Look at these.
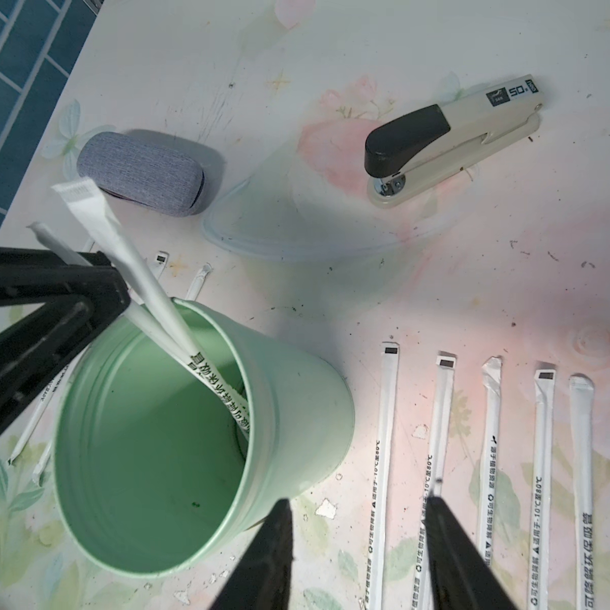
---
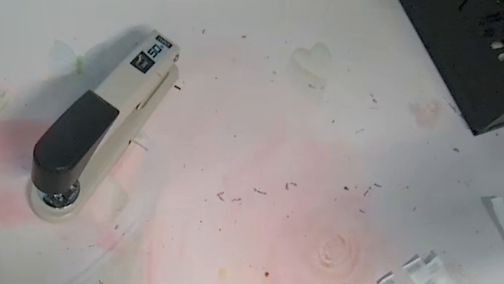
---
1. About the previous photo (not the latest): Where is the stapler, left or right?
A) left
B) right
B) right
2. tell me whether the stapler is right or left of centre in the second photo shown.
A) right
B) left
B) left
